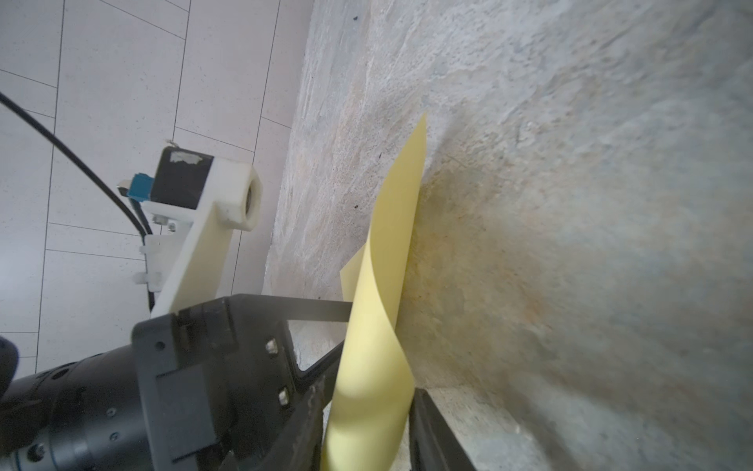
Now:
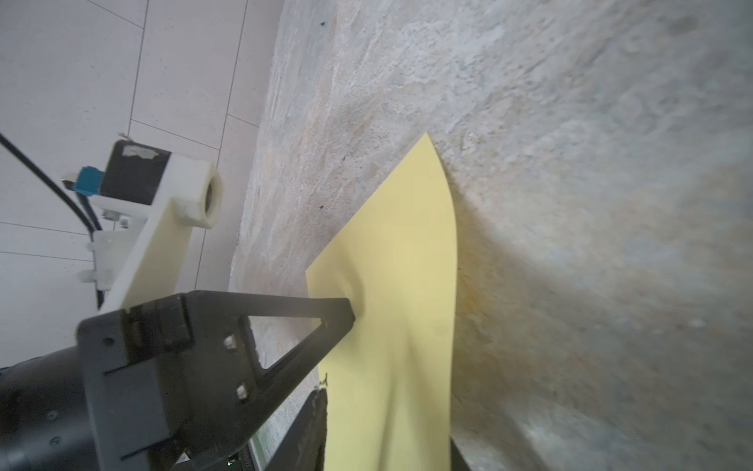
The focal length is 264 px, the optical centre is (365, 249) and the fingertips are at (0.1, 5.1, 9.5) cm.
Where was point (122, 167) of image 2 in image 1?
[170, 173]
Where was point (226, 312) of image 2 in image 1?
[267, 316]
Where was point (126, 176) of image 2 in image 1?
[173, 181]
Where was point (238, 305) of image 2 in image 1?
[278, 310]
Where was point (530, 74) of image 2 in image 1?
[608, 50]
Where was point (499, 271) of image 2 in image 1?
[567, 279]
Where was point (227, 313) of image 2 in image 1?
[268, 318]
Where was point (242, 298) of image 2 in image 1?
[282, 302]
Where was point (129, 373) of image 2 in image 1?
[179, 377]
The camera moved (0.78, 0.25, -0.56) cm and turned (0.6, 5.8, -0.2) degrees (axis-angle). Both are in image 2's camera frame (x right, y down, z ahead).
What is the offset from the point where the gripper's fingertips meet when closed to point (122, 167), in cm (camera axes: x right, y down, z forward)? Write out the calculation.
Same point in image 1: (170, 173)
Lens distortion: small
With the camera's turn undone = (170, 173) rotated by (-0.6, -5.8, 0.2) degrees = (126, 169)
Shift in x = 126 - 122 = 4 px, too small to triangulate
Depth by eye: about 14.0 cm
Right of the camera: about -12.9 cm
Down from the camera: about -4.1 cm
Offset = (right, down, depth) - fingertips = (-12.9, -4.1, 14.0) - (0.1, 5.1, 9.5) = (-13.0, -9.2, 4.5) cm
Between the fingers? no
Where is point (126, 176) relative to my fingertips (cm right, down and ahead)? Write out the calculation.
Same point in image 1: (173, 181)
Lens distortion: small
With the camera's turn undone = (173, 181) rotated by (-0.6, -5.8, 0.2) degrees = (130, 178)
Shift in x = 130 - 126 = 4 px, too small to triangulate
Depth by eye: about 14.0 cm
Right of the camera: about -12.7 cm
Down from the camera: about -3.7 cm
Offset = (right, down, depth) - fingertips = (-12.7, -3.7, 14.0) - (0.1, 5.1, 9.5) = (-12.8, -8.8, 4.5) cm
Between the fingers? no
